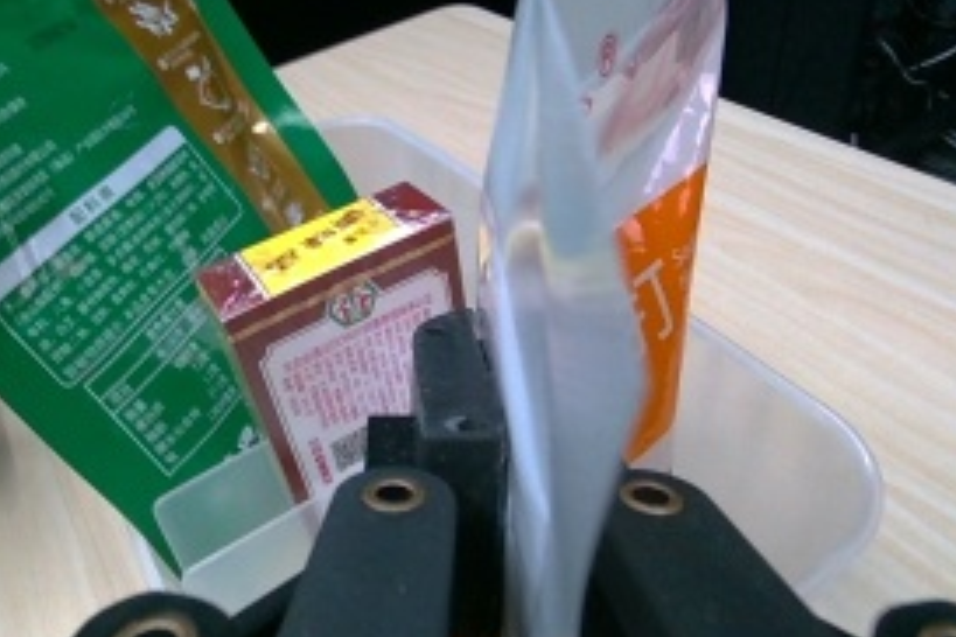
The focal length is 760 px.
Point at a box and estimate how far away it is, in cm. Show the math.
Location: (323, 295)
Endpoints: (248, 388), (459, 293)
Span in the image = sqrt((459 - 248)^2 + (388 - 293)^2) = 231 px
Actual span ≈ 5.5 cm
Depth = focal length * actual span / span in the image = 760 * 5.5 / 231 = 18.1 cm
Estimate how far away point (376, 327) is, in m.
0.18
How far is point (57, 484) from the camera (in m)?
0.30
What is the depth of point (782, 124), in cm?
42.4
